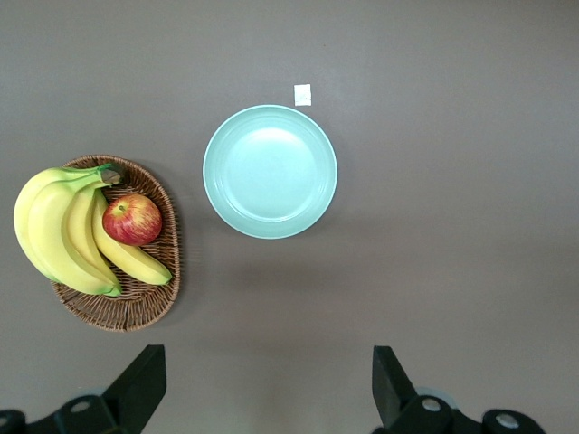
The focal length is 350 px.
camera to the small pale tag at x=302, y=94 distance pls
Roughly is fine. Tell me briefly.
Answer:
Close to 0.52 metres.
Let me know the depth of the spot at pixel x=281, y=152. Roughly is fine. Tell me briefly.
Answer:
The camera is 0.53 metres from the spot at pixel x=281, y=152.
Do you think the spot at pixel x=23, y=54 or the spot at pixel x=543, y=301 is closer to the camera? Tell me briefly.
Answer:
Pretty sure it's the spot at pixel x=23, y=54.
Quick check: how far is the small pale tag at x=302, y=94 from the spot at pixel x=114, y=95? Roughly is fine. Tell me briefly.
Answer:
That's roughly 0.28 metres.
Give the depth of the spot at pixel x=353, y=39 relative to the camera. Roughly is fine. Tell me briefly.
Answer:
Close to 0.50 metres.
